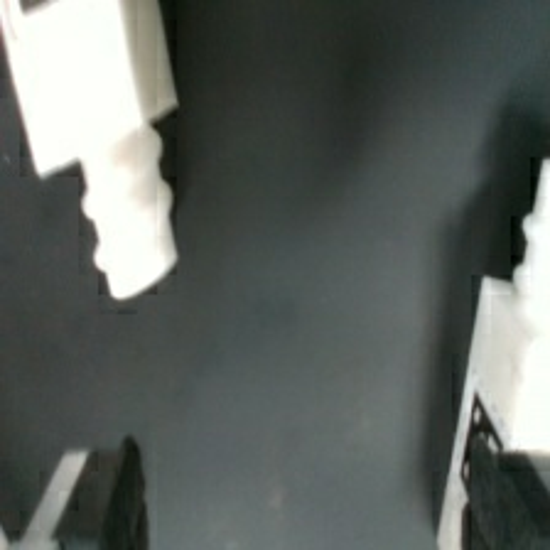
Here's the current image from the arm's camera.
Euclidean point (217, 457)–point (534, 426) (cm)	10.7
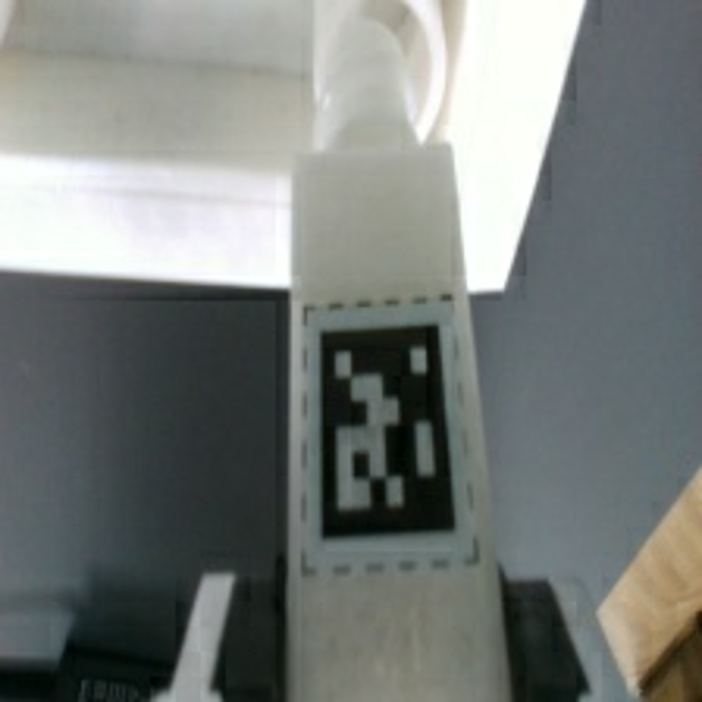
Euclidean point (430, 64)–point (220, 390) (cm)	15.0
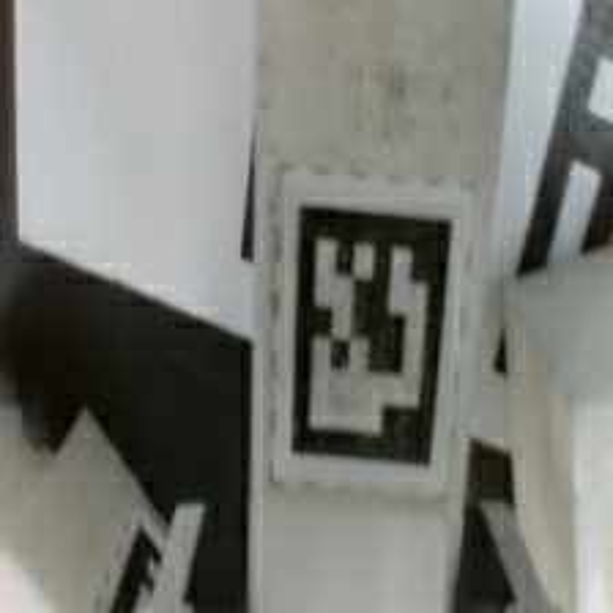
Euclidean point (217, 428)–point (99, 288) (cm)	3.5
